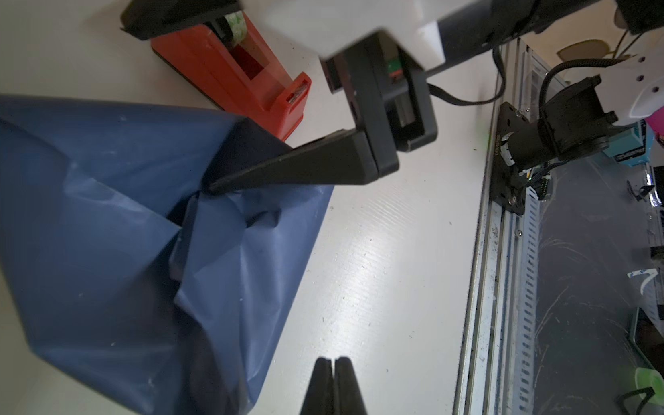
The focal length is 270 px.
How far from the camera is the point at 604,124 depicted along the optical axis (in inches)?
13.10

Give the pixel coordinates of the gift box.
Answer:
[260, 144]

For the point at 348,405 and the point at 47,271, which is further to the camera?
the point at 47,271

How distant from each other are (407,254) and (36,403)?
1.134 feet

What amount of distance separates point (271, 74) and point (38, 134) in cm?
20.0

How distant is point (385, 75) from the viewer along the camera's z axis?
0.106m

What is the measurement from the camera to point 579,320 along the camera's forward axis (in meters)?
0.435

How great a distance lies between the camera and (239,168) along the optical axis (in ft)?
0.471

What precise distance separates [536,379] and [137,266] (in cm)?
49.0

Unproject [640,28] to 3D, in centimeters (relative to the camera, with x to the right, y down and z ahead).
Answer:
(16.3, -8.8, 14.5)

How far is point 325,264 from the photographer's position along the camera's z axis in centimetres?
29.0

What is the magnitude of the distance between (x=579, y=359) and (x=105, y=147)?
2.012ft

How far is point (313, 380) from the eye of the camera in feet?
0.258

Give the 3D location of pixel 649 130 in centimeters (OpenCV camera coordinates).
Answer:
(74.2, -16.8, 63.0)

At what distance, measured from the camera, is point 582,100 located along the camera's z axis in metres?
0.349

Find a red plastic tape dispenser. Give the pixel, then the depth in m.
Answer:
(233, 67), 0.243 m

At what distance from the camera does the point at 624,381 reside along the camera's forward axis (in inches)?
17.33

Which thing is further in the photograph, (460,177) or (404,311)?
(460,177)

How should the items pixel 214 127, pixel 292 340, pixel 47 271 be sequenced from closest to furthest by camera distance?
pixel 47 271 < pixel 214 127 < pixel 292 340
